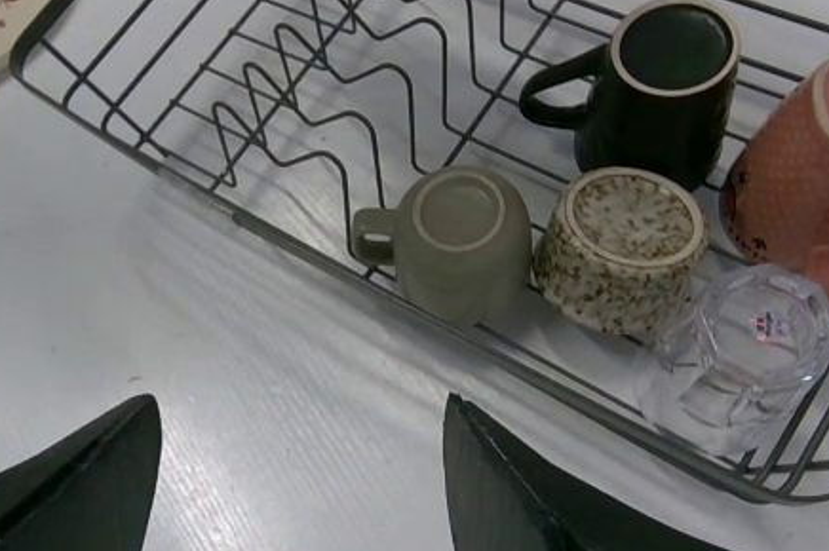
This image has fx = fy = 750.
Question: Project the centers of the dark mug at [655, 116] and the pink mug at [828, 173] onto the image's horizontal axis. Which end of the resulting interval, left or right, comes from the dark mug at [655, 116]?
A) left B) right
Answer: A

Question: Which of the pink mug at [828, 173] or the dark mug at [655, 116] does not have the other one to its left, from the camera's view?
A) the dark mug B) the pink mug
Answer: A

